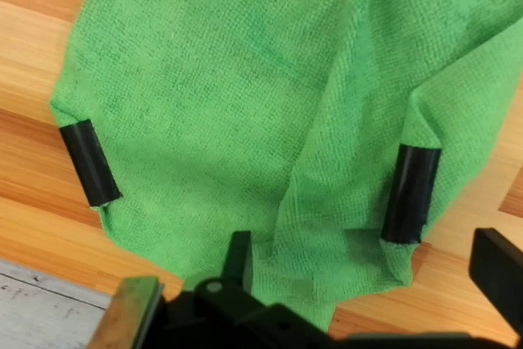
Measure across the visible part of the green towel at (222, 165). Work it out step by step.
Physical size ≈ 21.7 cm
Edge pixels: (74, 165), (484, 165)
Size in the image = 484 − 74 = 410 px
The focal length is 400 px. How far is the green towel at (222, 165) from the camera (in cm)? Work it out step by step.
Depth = focal length × physical size ÷ size in the image = 400 × 21.7 ÷ 410 = 21.2 cm
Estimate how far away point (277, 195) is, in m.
0.229
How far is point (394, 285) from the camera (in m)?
0.230
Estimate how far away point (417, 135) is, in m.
0.187
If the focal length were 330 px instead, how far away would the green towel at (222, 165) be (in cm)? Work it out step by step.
Depth = focal length × physical size ÷ size in the image = 330 × 21.7 ÷ 410 = 17.5 cm
